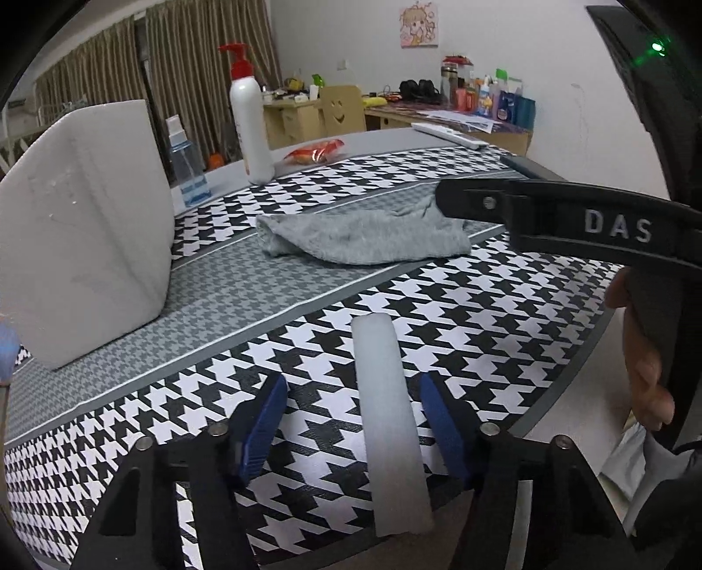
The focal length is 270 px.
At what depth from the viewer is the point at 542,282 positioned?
16.9cm

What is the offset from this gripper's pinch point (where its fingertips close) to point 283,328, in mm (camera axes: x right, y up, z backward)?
(-40, 21, -24)

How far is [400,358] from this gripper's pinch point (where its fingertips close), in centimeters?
2.5

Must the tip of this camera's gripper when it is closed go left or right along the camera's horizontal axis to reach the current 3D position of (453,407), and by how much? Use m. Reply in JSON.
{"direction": "right", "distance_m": 0.036}

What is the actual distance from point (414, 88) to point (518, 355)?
1.40 meters

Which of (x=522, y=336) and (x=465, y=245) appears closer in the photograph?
(x=522, y=336)

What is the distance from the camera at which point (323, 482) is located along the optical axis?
9.7cm

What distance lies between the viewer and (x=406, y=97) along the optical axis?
41.37 inches

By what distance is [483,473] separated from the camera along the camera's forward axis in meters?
0.06

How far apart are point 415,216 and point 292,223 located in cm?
10.2

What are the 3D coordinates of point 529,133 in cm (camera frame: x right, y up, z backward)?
(71.2, 69.6, -75.0)

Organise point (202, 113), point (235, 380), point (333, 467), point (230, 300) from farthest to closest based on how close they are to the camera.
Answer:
1. point (202, 113)
2. point (230, 300)
3. point (235, 380)
4. point (333, 467)

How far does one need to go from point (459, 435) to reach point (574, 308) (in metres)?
0.16

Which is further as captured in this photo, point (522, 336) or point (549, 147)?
point (549, 147)

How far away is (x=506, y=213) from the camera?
6.0 centimetres

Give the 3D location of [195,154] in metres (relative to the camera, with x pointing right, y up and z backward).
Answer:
(-0.203, 0.194, -0.264)

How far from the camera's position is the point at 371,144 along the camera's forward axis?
1.334ft

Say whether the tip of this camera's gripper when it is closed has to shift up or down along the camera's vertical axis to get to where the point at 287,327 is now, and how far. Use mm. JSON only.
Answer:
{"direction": "up", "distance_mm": 22}

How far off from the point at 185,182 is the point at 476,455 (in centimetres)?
38.7

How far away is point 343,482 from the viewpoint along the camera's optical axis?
0.318 feet

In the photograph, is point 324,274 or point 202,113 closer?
point 324,274

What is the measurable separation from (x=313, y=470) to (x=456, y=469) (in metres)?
0.06

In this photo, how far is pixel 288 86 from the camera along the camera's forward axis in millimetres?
2092

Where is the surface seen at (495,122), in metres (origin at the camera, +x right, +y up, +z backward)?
(0.524, 0.674, -0.725)

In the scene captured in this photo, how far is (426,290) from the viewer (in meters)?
0.17

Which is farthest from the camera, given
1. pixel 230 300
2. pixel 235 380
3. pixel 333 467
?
pixel 230 300
